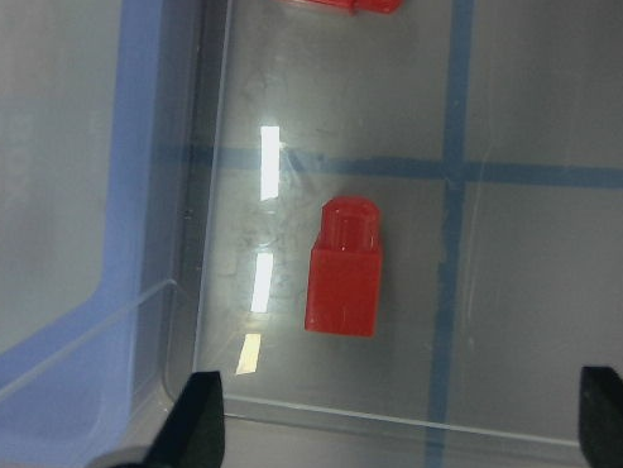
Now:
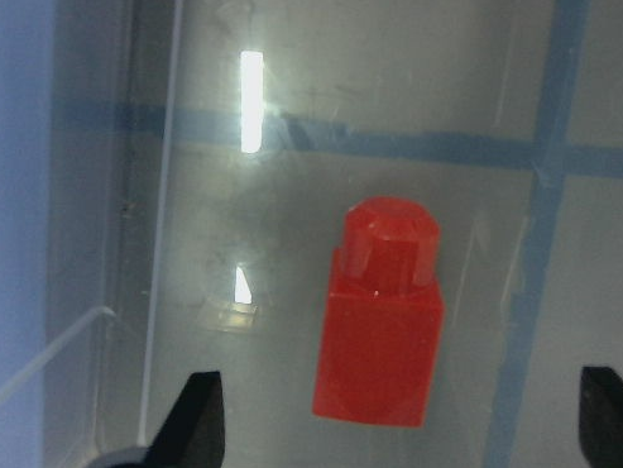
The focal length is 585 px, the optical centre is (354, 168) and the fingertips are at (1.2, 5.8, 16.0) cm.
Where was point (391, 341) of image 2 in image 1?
[351, 279]
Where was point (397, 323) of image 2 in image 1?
[354, 268]
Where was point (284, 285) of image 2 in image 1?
[288, 258]
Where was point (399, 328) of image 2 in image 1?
[356, 271]
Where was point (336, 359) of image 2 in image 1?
[318, 291]
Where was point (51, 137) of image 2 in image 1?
[150, 168]
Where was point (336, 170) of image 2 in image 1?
[318, 182]
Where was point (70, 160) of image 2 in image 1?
[156, 179]
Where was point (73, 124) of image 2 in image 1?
[161, 159]
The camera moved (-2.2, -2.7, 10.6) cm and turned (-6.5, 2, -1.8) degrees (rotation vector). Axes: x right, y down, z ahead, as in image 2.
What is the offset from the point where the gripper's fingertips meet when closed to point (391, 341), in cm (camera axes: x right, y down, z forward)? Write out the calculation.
Match in image 1: (351, 279)
Lens distortion: small
With the camera's turn undone = (351, 279) rotated by (6.5, -2, 1.8) degrees = (328, 211)
Parallax in y = 211 - 341 = -130 px
Pixels from centre = 211 - 168 = 43 px
Depth = (focal length * move down - pixels from centre * move ahead) / parallax = (585 * (-2.7) - 43 * 10.6) / (-130) = (-1579.5 - 455.8) / (-130) = -2035.3 / (-130) = 15.7 cm
Right of the camera = (x - centre x) * depth / focal length = (391 - 354) * 15.7 / 585 = 1.0 cm
Down from the camera = (y - centre y) * depth / focal length = (341 - 168) * 15.7 / 585 = 4.6 cm
From the fingertips = (right, down, depth) - fingertips = (1.0, 4.6, 15.7) - (1.2, 5.8, 16.0) = (-0.2, -1.2, -0.3) cm
Would the fingertips close on that exact spot? maybe
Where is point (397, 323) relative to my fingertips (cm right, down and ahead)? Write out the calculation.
Match in image 1: (354, 268)
Lens distortion: small
With the camera's turn undone = (354, 268) rotated by (6.5, -2, 1.8) degrees = (332, 200)
Parallax in y = 200 - 323 = -123 px
Pixels from centre = 200 - 168 = 32 px
Depth = (focal length * move down - pixels from centre * move ahead) / parallax = (585 * (-2.7) - 32 * 10.6) / (-123) = (-1579.5 - 339.2) / (-123) = -1918.7 / (-123) = 15.6 cm
Right of the camera = (x - centre x) * depth / focal length = (397 - 354) * 15.6 / 585 = 1.1 cm
Down from the camera = (y - centre y) * depth / focal length = (323 - 168) * 15.6 / 585 = 4.1 cm
From the fingertips = (right, down, depth) - fingertips = (1.1, 4.1, 15.6) - (1.2, 5.8, 16.0) = (-0.1, -1.7, -0.4) cm
Would the fingertips close on that exact spot? maybe
